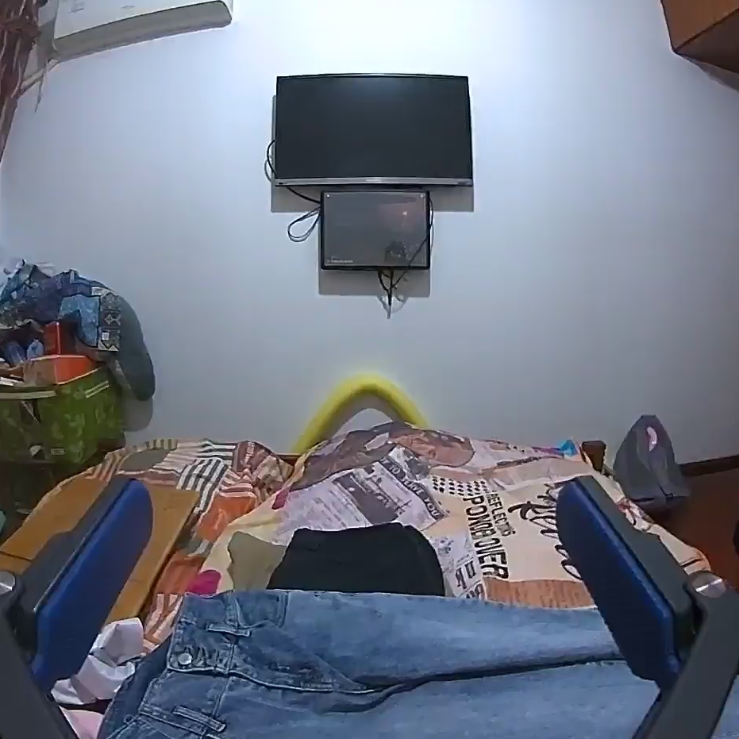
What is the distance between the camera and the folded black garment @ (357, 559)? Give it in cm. Depth: 66.0 cm.
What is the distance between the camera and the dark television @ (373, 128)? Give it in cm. Depth: 167.5 cm.
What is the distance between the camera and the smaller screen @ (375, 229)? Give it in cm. Depth: 172.7 cm.
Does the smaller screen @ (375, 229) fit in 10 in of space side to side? No
